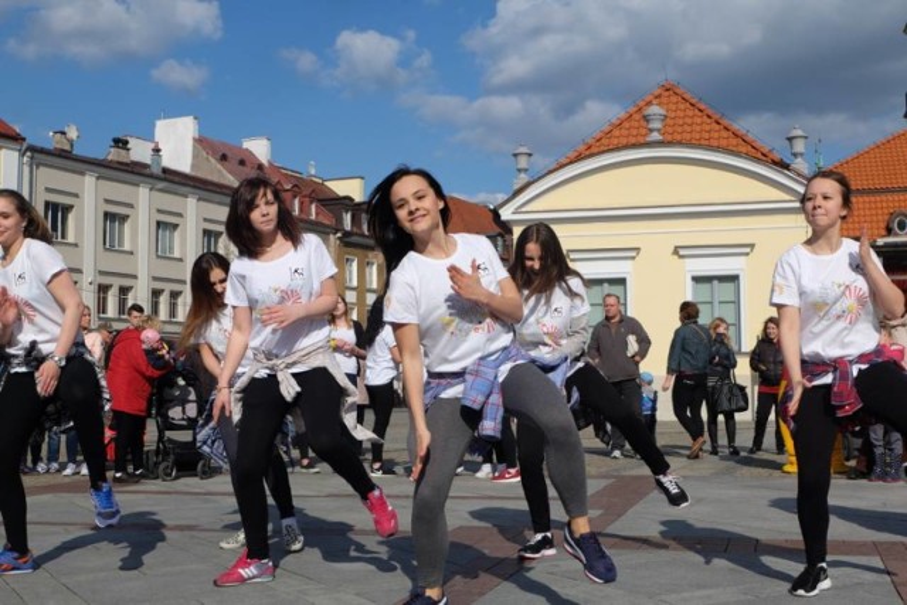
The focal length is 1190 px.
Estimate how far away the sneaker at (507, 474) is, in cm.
1210.2
